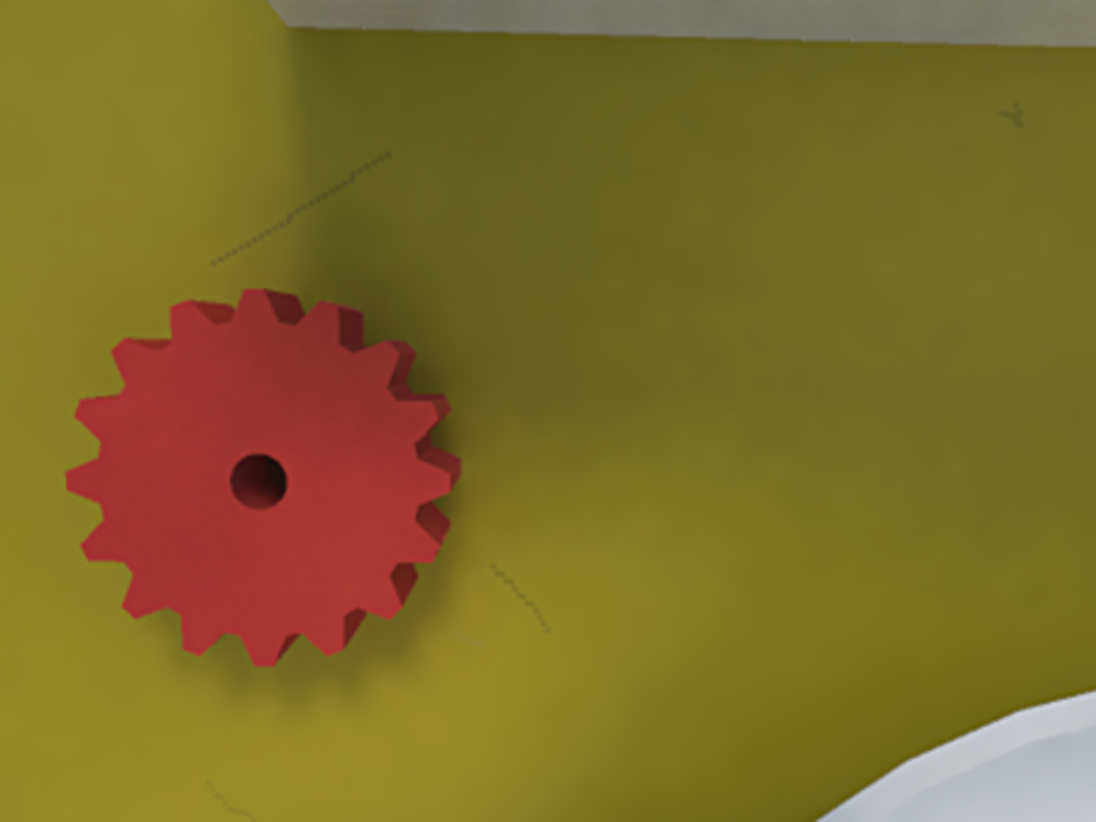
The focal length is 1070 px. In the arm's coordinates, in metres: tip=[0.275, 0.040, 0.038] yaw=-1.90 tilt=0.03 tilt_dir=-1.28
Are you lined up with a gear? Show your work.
Gear: pixel (223, 500)
Where the gripper would land: (551, 765)
Error right in the picture ≈ -0.033 m
Error up in the picture ≈ 0.032 m
Picture right, in the arm's axes = (cos(yaw), sin(yaw)) = (cos(-1.90), sin(-1.90)) = (-0.323, -0.946)
Picture up, in the arm's axes = (-sin(yaw), cos(yaw)) = (0.946, -0.323)
Move = error right × picture right + error up × picture up = -0.033 × (-0.323, -0.946) + 0.032 × (0.946, -0.323) = (0.041, 0.021) m
Target = tip + move = (0.275, 0.040) + (0.041, 0.021) = (0.316, 0.061) m
Distance to move = √(0.041² + 0.021²) = 0.046 m
Lined up (within 0.02 m)? 0.046 ≥ 0.02, so no
